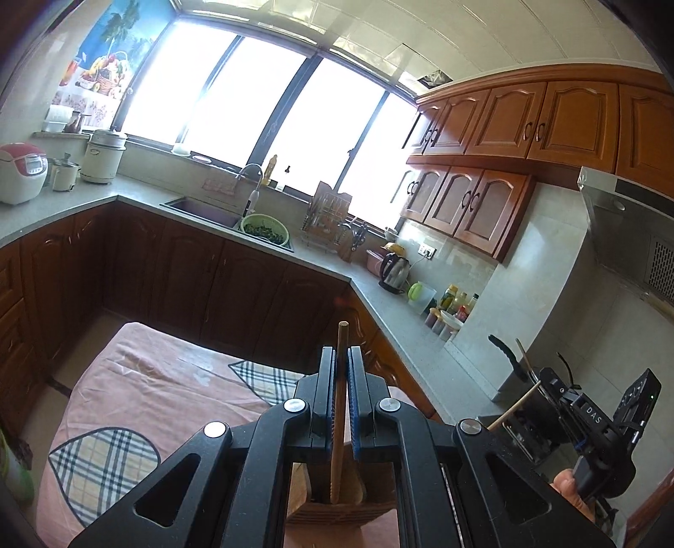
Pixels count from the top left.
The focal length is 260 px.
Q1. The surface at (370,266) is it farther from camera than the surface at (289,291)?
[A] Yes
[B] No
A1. A

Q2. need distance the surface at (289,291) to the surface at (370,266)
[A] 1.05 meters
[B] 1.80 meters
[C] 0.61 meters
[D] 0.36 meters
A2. C

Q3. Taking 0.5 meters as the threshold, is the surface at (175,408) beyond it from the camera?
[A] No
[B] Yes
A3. A

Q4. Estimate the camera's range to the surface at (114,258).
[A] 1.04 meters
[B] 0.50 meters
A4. A

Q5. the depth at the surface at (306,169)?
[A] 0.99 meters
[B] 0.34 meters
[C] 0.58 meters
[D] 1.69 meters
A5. D

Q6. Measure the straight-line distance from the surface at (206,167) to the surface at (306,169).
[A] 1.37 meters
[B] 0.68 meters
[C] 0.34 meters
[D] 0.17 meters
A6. B

